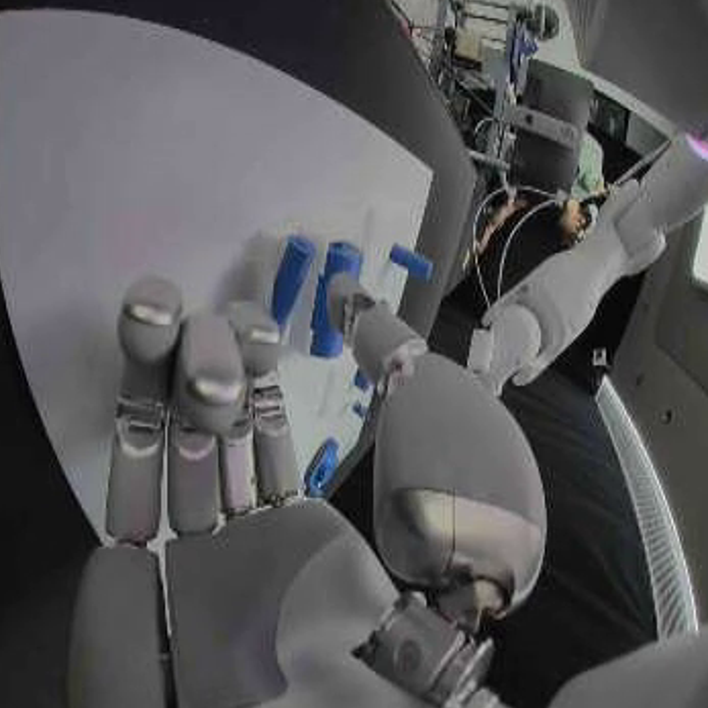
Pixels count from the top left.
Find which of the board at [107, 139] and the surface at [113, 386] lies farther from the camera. the surface at [113, 386]
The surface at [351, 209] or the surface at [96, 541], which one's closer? the surface at [96, 541]
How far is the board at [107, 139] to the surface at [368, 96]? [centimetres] 16.8 cm
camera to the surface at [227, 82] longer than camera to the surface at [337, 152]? no
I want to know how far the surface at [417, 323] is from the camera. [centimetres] 56.5 cm
